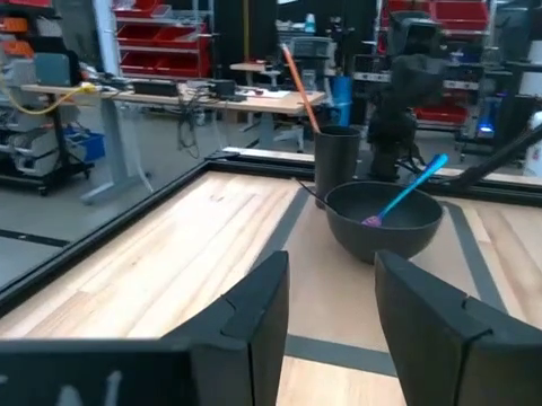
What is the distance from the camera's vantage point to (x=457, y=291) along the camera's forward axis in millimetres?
73

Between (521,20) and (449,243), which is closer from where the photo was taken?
(449,243)

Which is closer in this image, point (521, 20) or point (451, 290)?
point (451, 290)

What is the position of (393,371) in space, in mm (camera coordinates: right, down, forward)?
(108, 148, 310)

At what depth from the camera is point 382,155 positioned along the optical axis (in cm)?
67.9

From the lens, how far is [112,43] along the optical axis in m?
4.320

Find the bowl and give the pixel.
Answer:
[382,220]

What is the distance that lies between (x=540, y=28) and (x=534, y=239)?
161.57 inches

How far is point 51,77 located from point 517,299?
115.33 inches

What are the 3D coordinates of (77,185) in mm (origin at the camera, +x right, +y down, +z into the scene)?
(-1600, -145, 3167)

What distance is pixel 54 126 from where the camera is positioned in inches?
118.15

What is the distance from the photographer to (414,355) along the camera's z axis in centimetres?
7.5

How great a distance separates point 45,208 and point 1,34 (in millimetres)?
1186

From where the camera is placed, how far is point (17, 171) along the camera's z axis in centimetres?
306.5

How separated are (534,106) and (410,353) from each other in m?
4.347

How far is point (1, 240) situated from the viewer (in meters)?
2.324

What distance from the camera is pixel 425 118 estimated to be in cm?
462.7
